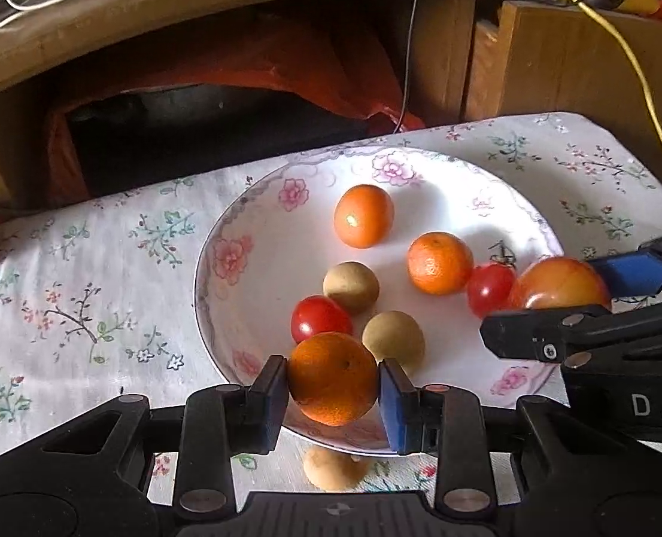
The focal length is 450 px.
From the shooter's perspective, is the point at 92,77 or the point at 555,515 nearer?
the point at 555,515

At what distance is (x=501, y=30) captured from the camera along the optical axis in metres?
0.292

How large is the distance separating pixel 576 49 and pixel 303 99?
0.244 metres

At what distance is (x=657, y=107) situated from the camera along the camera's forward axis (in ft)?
1.187

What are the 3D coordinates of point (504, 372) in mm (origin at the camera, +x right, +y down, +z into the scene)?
(77, 46, 184)

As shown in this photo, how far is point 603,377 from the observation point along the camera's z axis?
0.090 m

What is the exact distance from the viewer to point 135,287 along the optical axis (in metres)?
0.248

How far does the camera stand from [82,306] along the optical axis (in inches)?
9.37

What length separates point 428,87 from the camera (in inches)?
17.34

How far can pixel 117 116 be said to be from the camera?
32.8 cm

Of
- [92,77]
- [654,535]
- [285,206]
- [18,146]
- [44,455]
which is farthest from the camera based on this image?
[92,77]

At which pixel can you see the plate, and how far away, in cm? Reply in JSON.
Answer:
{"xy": [243, 220], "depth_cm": 23.7}

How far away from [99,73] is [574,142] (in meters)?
0.401

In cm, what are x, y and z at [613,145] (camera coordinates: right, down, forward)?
(23.3, -10.2, 30.6)

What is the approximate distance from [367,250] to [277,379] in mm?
133

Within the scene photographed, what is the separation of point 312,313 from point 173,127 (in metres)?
0.260

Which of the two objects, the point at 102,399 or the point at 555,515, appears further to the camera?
the point at 102,399

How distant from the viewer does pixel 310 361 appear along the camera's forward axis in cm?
14.0
